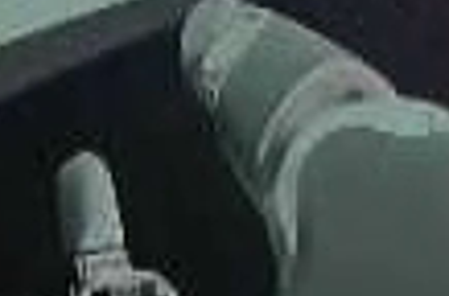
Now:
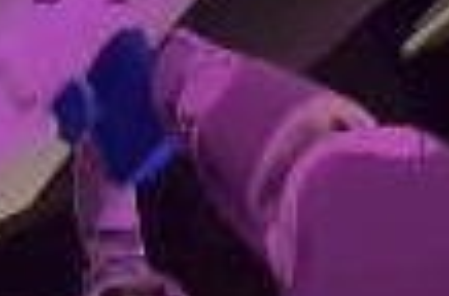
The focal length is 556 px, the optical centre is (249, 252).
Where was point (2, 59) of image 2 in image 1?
out of view
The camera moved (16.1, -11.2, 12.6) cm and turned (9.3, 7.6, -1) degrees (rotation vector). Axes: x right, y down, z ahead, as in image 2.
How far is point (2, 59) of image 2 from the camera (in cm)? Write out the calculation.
In image 1: out of view, so can't triangulate
Depth by eye ≈ 17.7 cm
